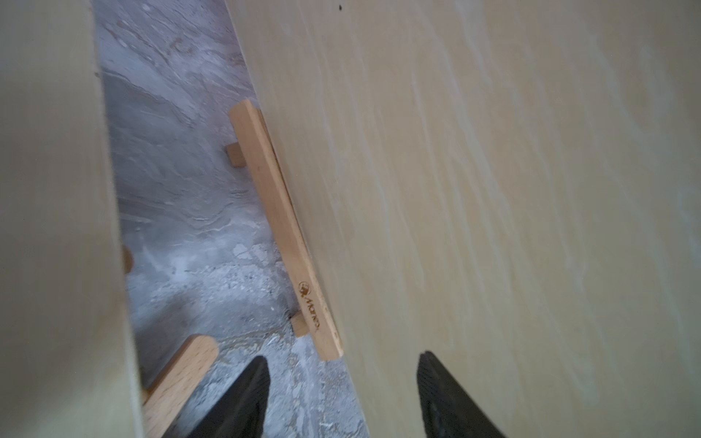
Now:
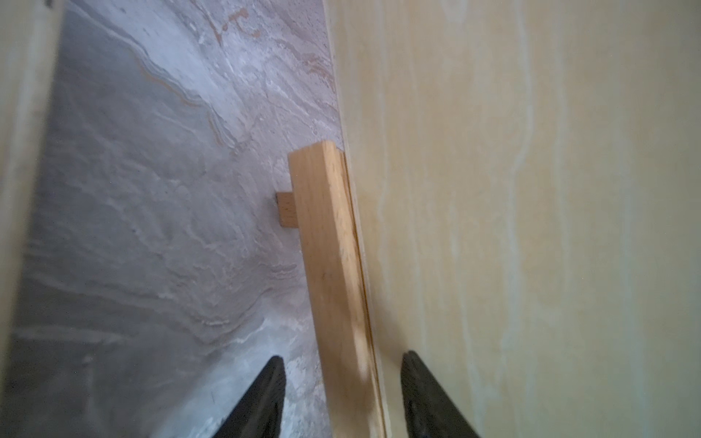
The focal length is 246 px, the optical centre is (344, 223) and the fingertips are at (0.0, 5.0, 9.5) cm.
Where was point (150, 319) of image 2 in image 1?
[163, 213]
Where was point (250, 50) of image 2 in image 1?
[188, 62]
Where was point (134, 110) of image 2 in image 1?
[130, 111]
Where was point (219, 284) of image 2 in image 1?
[197, 199]
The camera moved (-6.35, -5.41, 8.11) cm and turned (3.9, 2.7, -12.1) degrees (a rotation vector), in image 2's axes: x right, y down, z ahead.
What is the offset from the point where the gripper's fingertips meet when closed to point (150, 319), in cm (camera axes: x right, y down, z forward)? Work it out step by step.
Match in image 1: (163, 213)
Lens distortion: small
Corrected for the turn = (163, 213) rotated by (-3.9, -2.7, 12.1) degrees = (150, 189)
Parallax in y = 189 - 319 = -130 px
Pixels from centre = 189 - 223 = -34 px
Depth = (focal length * move down - pixels from centre * move ahead) / parallax = (246 * (-5.41) - (-34) * 8.11) / (-130) = (-1330.86 - (-275.74)) / (-130) = -1055.12 / (-130) = 8.1 cm
Right of the camera ≈ -6.4 cm
Down from the camera ≈ 2.9 cm
Offset = (right, down, depth) - fingertips = (-6.4, 2.9, 8.1) - (0.0, 5.0, 9.5) = (-6.4, -2.1, -1.4) cm
If I closed now, would that point be between the fingertips? no
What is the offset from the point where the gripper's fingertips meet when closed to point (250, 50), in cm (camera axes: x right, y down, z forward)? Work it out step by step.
Match in image 1: (188, 62)
Lens distortion: small, but non-square pixels can throw off triangulation
Depth by eye ≈ 13.1 cm
Right of the camera ≈ -5.0 cm
Down from the camera ≈ -8.7 cm
Offset = (right, down, depth) - fingertips = (-5.0, -8.7, 13.1) - (0.0, 5.0, 9.5) = (-5.0, -13.7, 3.6) cm
If I closed now, would that point be between the fingertips? no
